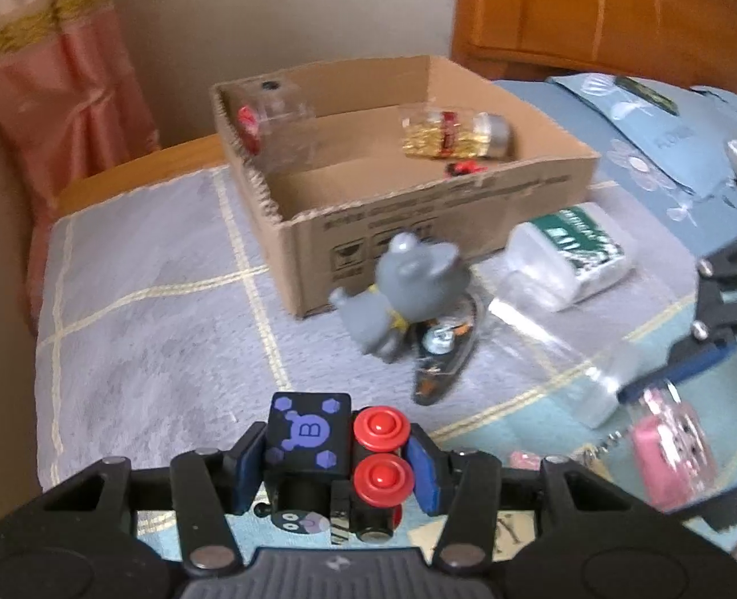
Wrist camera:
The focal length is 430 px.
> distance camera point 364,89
41.8 centimeters.
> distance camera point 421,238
25.3 centimeters.
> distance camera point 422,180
33.0 centimeters.
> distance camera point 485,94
37.1 centimeters.
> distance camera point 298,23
78.0 centimeters.
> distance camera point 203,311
25.6 centimeters.
